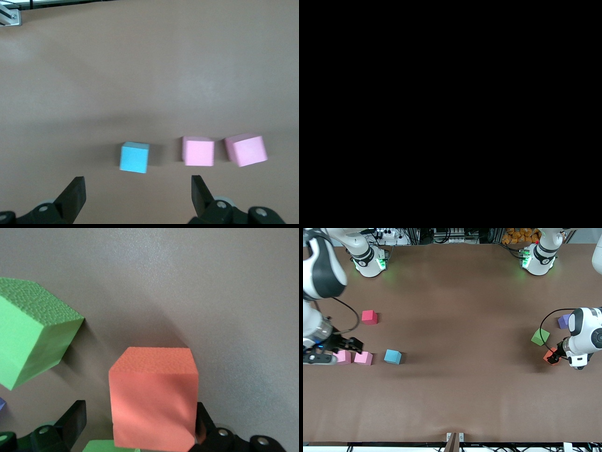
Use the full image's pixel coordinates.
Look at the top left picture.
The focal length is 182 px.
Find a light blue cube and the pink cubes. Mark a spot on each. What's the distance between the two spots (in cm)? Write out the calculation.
Light blue cube: at (134, 157), depth ≈ 42.7 cm
Pink cubes: at (198, 151), depth ≈ 42.1 cm
Gap in the image plane ≈ 14.9 cm
Depth gap = 42.7 - 42.1 = 0.6 cm
Straight-line distance = sqrt(gap in the image plane^2 + depth gap^2) = sqrt(14.9^2 + 0.6^2) = 14.9 cm
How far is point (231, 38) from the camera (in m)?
0.46
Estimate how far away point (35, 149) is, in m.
0.50
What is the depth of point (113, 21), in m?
0.48
